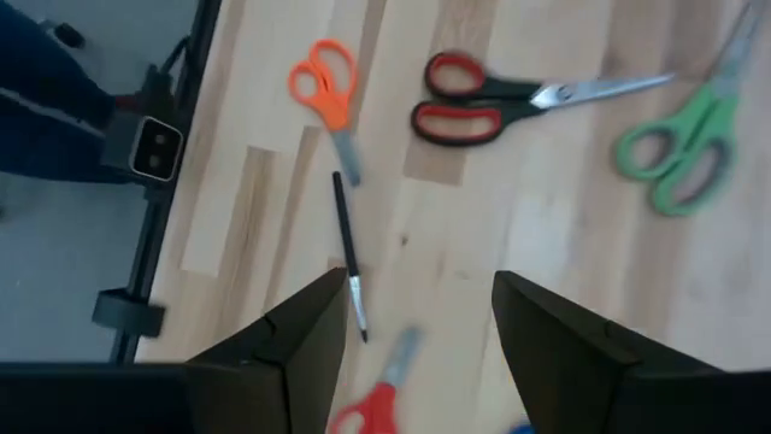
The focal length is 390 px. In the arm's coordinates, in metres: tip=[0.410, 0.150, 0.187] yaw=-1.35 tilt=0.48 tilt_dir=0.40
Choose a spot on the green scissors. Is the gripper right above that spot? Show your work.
Green scissors: at (696, 132)
Where the gripper would land: (423, 272)
Error right in the image ≈ 0.208 m
Error up in the image ≈ 0.107 m
Image right, in the arm's axes = (cos(yaw), sin(yaw)) = (cos(-1.35), sin(-1.35)) = (0.219, -0.976)
Image up, in the arm's axes = (-sin(yaw), cos(yaw)) = (0.976, 0.219)
Move = error right · image right + error up · image up = 0.208 · (0.219, -0.976) + 0.107 · (0.976, 0.219) = (0.150, -0.180) m
Goal = tip + move = (0.410, 0.150) + (0.150, -0.180) = (0.560, -0.030) m
Length of the move = √(0.150² + (-0.180)²) = 0.234 m
Lined up (within 0.02 m)? 0.234 ≥ 0.02, so no
